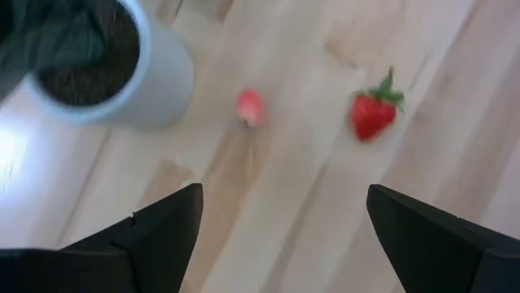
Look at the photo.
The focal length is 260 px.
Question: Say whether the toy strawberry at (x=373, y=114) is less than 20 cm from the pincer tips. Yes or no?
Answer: Yes.

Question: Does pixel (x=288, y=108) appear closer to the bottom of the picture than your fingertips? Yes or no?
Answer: No.

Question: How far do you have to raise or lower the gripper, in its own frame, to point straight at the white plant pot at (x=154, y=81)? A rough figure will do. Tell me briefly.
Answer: You need 4 cm up.

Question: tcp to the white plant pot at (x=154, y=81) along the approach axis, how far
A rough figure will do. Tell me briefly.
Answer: The white plant pot at (x=154, y=81): 9 cm.

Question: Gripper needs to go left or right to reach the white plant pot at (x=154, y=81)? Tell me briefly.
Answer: From what I can see, left.

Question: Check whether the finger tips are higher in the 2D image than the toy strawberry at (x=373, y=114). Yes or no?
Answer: No.

